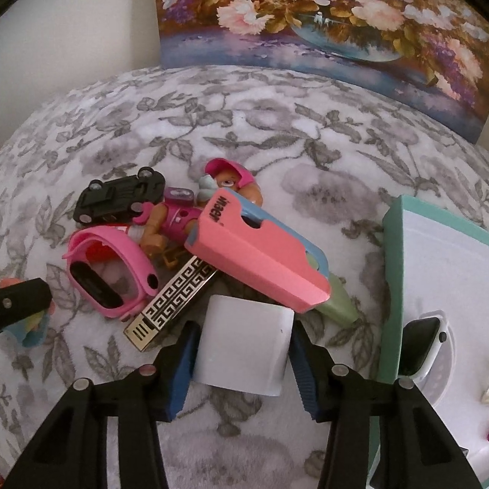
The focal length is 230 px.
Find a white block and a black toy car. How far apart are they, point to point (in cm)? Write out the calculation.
White block: at (246, 337), depth ≈ 9.9 cm
Black toy car: at (114, 201), depth ≈ 13.8 cm
Difference in the image plane ≈ 11.7 cm
Depth difference = 13.8 - 9.9 = 3.9 cm
Total distance = sqrt(difference in the image plane^2 + depth difference^2) = sqrt(11.7^2 + 3.9^2) = 12.3 cm
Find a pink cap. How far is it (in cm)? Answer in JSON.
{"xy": [214, 165], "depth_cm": 13.2}
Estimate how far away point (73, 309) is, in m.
0.13
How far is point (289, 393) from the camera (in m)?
0.11
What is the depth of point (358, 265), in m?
0.14
